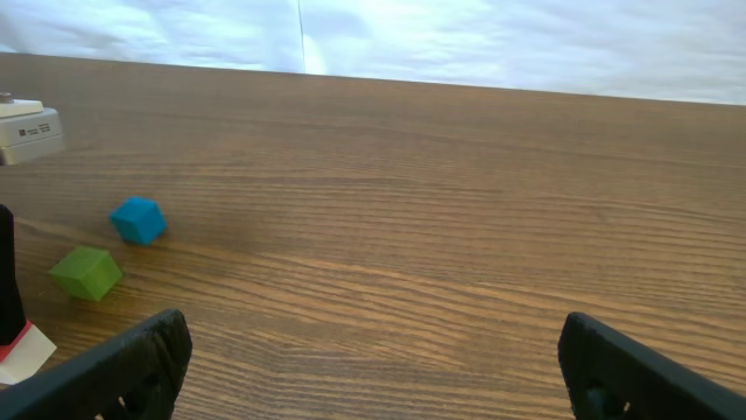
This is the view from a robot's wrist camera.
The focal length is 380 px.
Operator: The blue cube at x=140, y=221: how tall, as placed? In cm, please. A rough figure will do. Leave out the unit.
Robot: 3
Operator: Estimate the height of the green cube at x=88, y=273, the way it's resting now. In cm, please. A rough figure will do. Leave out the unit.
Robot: 3
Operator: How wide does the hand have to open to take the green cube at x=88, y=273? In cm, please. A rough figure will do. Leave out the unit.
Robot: 4
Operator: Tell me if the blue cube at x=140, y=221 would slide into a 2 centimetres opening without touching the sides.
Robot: no
